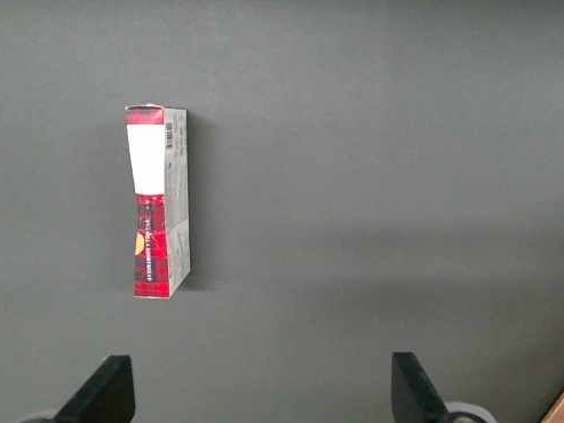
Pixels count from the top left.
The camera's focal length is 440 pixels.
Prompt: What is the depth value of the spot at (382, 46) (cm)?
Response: I'd say 50.4 centimetres.

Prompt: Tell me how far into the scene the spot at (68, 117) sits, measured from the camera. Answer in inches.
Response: Roughly 20.7 inches.

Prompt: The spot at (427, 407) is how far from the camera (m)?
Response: 0.105 metres or so.

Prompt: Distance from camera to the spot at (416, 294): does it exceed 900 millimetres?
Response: No.

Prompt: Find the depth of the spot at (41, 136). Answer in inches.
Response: The depth is 20.9 inches.

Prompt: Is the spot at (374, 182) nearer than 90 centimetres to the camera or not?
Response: Yes.

